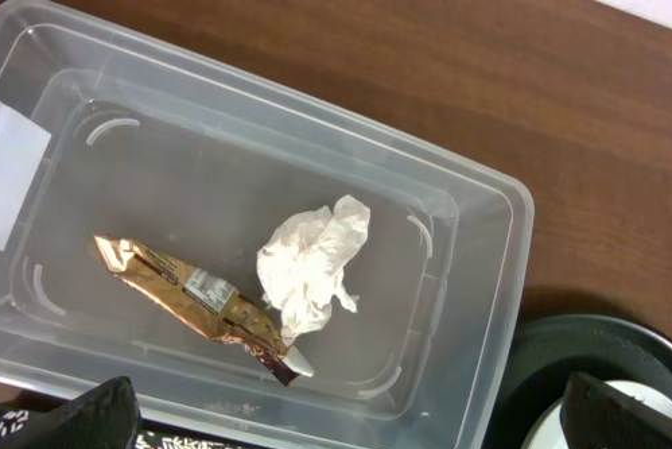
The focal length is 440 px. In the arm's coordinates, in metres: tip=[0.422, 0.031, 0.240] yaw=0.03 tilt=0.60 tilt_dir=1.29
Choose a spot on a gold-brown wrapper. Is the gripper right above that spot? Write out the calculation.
Gold-brown wrapper: at (198, 297)
Going straight down, the gripper lands at: (289, 324)
Offset right in the picture ~ -0.061 m
Offset up in the picture ~ 0.019 m
Picture right, in the arm's axes = (cos(yaw), sin(yaw)) = (cos(0.03), sin(0.03)) = (1.000, 0.030)
Picture up, in the arm's axes = (-sin(yaw), cos(yaw)) = (-0.030, 1.000)
Move = offset right * picture right + offset up * picture up = -0.061 * (1.000, 0.030) + 0.019 * (-0.030, 1.000) = (-0.062, 0.017) m
New position = tip + move = (0.422, 0.031) + (-0.062, 0.017) = (0.360, 0.048) m
Distance to move = sqrt((-0.062)**2 + 0.017**2) = 0.064 m
Lined up (within 0.02 m)? 0.064 >= 0.02, so no
